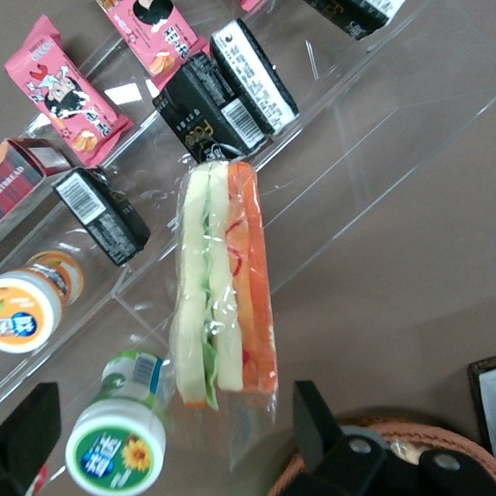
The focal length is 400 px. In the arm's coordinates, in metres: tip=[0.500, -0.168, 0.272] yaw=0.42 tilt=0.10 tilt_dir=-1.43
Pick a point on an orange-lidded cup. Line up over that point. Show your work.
Orange-lidded cup: pixel (17, 310)
Where the gripper would land: (187, 339)
Gap right in the image: about -0.119 m
Gap up in the image: about -0.009 m (measured parallel to the ground, though from here the point appears above the landing spot)
Image right, in the arm's axes = (cos(yaw), sin(yaw)) = (cos(0.42), sin(0.42)) = (0.913, 0.408)
Image up, in the arm's axes = (-sin(yaw), cos(yaw)) = (-0.408, 0.913)
Move = gap right * image right + gap up * image up = -0.119 * (0.913, 0.408) + (-0.009) * (-0.408, 0.913) = (-0.105, -0.057) m
Goal = tip + move = (0.500, -0.168) + (-0.105, -0.057) = (0.395, -0.225) m
Distance to move = sqrt((-0.105)^2 + (-0.057)^2) = 0.119 m
Lined up before moving (within 0.02 m)? 0.119 >= 0.02, so no
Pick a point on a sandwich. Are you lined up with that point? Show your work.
Sandwich: pixel (221, 283)
Where the gripper would land: (187, 339)
Gap right in the image: about 0.017 m
Gap up in the image: about 0.021 m
Image right, in the arm's axes = (cos(yaw), sin(yaw)) = (cos(0.42), sin(0.42)) = (0.913, 0.408)
Image up, in the arm's axes = (-sin(yaw), cos(yaw)) = (-0.408, 0.913)
Move = gap right * image right + gap up * image up = 0.017 * (0.913, 0.408) + 0.021 * (-0.408, 0.913) = (0.007, 0.026) m
Goal = tip + move = (0.500, -0.168) + (0.007, 0.026) = (0.507, -0.142) m
Distance to move = sqrt(0.007^2 + 0.026^2) = 0.027 m
Lined up (within 0.02 m)? 0.027 >= 0.02, so no
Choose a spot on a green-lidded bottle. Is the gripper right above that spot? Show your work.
Green-lidded bottle: pixel (119, 444)
Where the gripper would land: (187, 339)
Gap right in the image: about -0.041 m
Gap up in the image: about -0.066 m
Image right, in the arm's axes = (cos(yaw), sin(yaw)) = (cos(0.42), sin(0.42)) = (0.913, 0.408)
Image up, in the arm's axes = (-sin(yaw), cos(yaw)) = (-0.408, 0.913)
Move = gap right * image right + gap up * image up = -0.041 * (0.913, 0.408) + (-0.066) * (-0.408, 0.913) = (-0.011, -0.077) m
Goal = tip + move = (0.500, -0.168) + (-0.011, -0.077) = (0.489, -0.245) m
Distance to move = sqrt((-0.011)^2 + (-0.077)^2) = 0.078 m
Lined up (within 0.02 m)? 0.078 >= 0.02, so no
